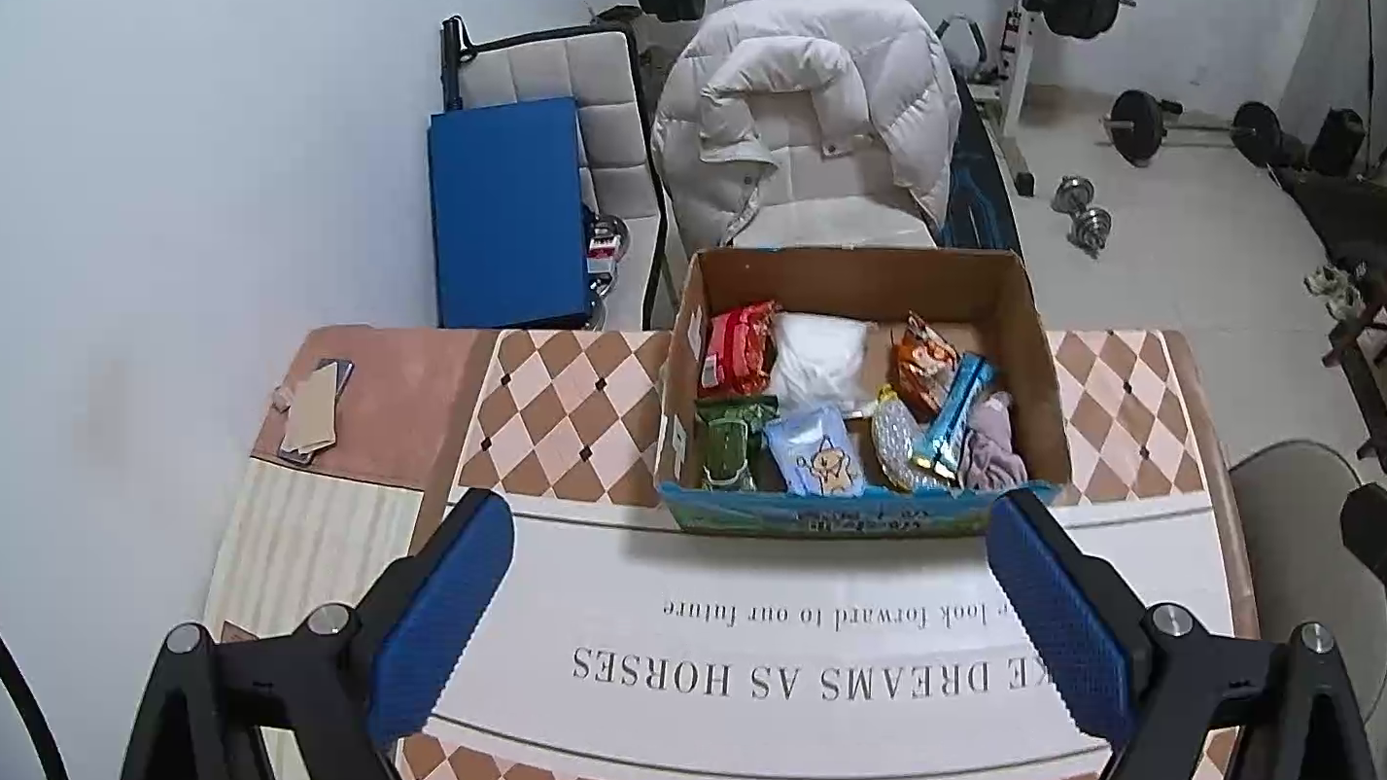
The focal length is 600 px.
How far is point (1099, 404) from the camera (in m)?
0.571
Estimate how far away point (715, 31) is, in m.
0.973
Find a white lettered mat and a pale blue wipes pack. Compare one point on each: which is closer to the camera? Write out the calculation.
White lettered mat: at (839, 661), depth: about 44.2 cm
Pale blue wipes pack: at (816, 452), depth: about 50.9 cm
Depths: 44.2 < 50.9
Closer to the camera: white lettered mat
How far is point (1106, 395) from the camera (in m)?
0.575
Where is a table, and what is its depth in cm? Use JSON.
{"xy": [1121, 399], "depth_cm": 57.0}
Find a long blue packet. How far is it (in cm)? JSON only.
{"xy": [955, 428], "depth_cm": 51.1}
